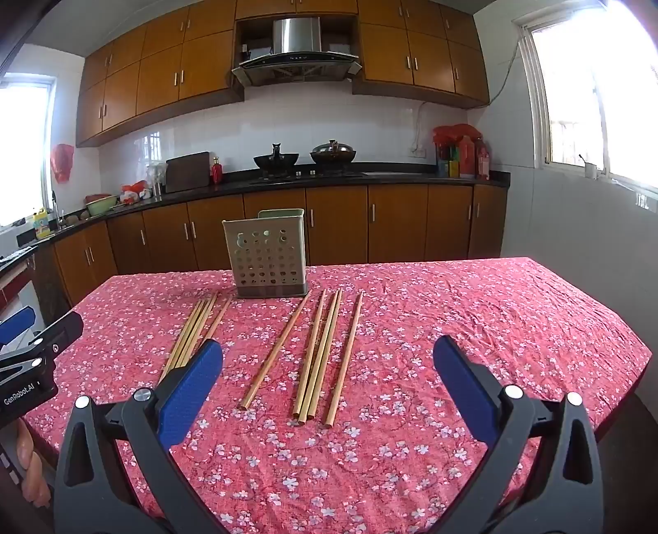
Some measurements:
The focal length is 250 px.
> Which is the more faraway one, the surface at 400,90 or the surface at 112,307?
the surface at 400,90
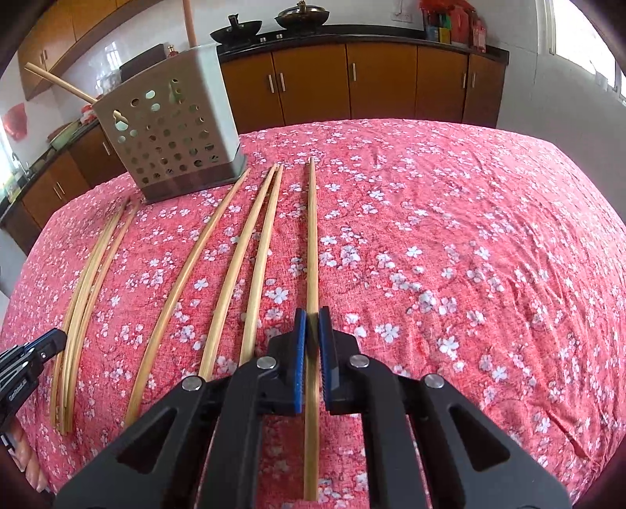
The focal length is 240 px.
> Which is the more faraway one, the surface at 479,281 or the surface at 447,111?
the surface at 447,111
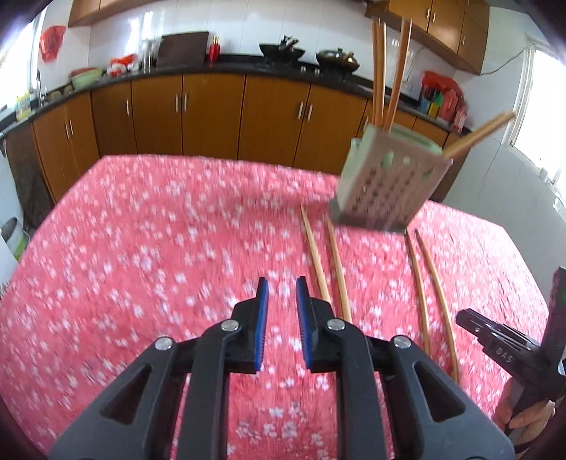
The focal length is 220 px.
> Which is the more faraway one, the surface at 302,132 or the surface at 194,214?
the surface at 302,132
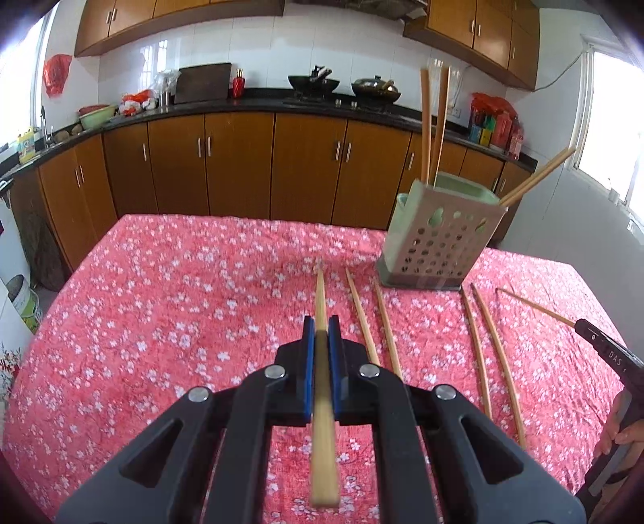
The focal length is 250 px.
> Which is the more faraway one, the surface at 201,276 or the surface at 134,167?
the surface at 134,167
